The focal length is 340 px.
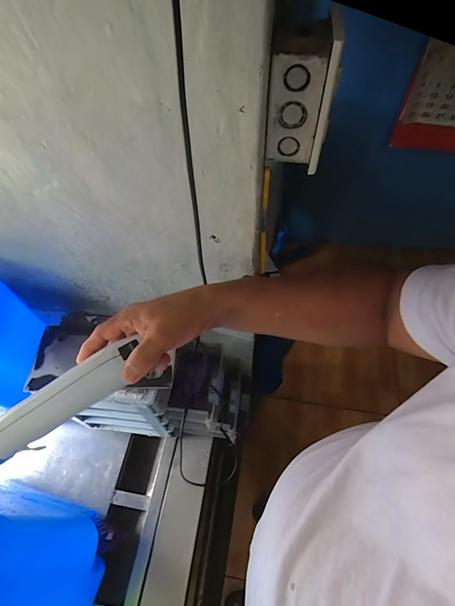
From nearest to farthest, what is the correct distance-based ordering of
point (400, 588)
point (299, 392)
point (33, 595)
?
1. point (400, 588)
2. point (33, 595)
3. point (299, 392)

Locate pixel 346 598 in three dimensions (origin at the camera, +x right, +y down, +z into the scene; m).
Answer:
(0.086, 0.214, 0.243)

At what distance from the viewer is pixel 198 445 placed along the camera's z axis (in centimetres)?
71.3

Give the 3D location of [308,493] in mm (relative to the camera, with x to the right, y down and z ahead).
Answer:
(79, 187, 329)

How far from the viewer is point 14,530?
384 millimetres

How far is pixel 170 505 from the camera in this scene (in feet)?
2.321

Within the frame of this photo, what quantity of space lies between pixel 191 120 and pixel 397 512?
1.137ft

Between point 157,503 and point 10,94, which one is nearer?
point 10,94

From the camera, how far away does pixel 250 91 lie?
0.261 meters

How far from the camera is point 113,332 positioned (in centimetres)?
35.5

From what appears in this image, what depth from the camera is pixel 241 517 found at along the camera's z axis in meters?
1.104

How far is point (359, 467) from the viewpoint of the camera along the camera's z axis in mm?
291

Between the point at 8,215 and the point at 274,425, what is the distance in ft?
3.385

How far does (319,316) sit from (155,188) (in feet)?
0.734

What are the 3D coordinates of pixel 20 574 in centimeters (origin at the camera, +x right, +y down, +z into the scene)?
(-24.3, 32.0, 40.0)

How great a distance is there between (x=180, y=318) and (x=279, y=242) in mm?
1201

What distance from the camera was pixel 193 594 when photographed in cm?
101.3

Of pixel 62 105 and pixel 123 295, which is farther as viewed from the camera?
pixel 123 295

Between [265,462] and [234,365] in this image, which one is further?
[265,462]

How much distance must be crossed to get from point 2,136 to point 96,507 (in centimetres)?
64.6

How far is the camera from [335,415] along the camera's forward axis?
1.206 metres

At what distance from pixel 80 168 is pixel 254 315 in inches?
9.38

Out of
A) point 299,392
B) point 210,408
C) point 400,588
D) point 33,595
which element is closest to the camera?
point 400,588
